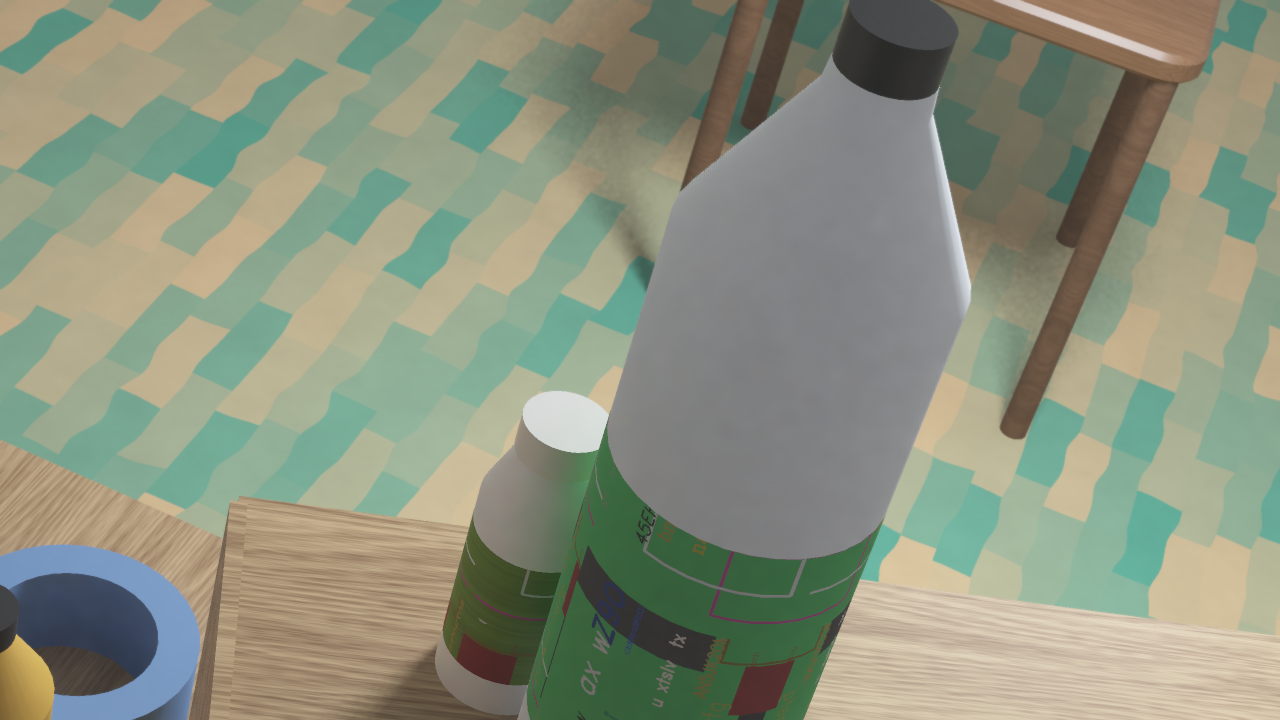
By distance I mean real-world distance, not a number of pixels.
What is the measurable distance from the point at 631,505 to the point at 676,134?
7.021ft

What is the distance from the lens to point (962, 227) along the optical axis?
285.7 cm

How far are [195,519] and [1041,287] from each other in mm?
1036

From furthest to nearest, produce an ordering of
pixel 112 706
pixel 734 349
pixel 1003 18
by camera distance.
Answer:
pixel 1003 18
pixel 112 706
pixel 734 349

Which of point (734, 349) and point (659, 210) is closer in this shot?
point (734, 349)

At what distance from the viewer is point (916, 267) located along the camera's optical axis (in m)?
0.69

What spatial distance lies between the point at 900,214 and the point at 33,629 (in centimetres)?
63.4

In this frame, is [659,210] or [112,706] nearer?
[112,706]

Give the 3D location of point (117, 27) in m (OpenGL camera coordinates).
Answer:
(-0.564, 0.359, -2.766)

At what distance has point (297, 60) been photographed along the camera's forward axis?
279.9 cm

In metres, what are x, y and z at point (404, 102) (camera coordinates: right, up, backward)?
(-0.256, 0.280, -2.785)

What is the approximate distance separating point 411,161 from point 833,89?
2048mm

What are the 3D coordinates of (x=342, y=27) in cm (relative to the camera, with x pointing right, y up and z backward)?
(-33.3, 37.3, -287.3)

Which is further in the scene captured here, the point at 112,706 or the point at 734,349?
the point at 112,706

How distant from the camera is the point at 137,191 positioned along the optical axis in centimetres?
254.9

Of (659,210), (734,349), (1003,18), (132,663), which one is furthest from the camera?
(659,210)

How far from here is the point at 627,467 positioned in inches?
29.29

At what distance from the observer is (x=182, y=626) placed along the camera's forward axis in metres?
1.16

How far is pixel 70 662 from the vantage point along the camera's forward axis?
3.919 ft

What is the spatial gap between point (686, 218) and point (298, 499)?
5.214 ft

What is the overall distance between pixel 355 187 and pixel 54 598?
58.67 inches

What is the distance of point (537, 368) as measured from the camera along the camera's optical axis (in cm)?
248.2

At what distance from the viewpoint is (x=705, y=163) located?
98.40 inches
